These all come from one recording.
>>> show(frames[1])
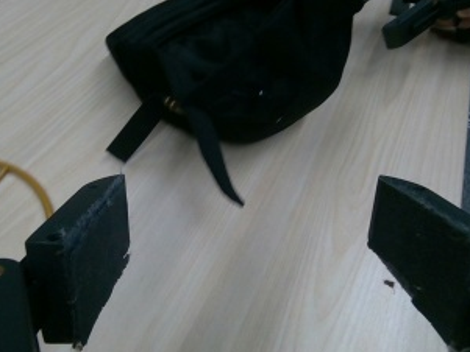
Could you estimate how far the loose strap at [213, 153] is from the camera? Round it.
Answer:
approx. 19 cm
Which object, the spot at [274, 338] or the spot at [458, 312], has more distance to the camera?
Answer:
the spot at [274, 338]
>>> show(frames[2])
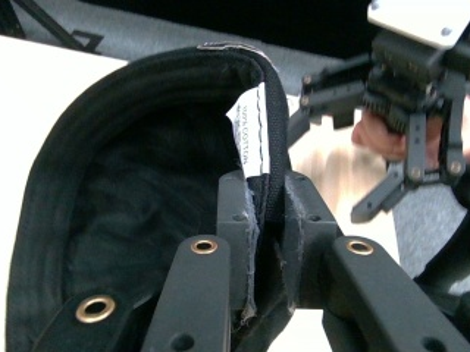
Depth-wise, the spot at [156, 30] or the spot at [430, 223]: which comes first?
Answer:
the spot at [430, 223]
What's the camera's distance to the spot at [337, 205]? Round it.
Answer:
approx. 32 cm
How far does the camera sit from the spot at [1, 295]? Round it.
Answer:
approx. 23 cm
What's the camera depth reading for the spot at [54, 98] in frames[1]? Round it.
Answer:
approx. 29 cm
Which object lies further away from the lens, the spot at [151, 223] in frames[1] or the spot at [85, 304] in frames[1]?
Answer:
the spot at [151, 223] in frames[1]
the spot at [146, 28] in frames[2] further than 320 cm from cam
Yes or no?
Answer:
no
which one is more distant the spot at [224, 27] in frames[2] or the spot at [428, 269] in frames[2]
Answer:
the spot at [224, 27] in frames[2]
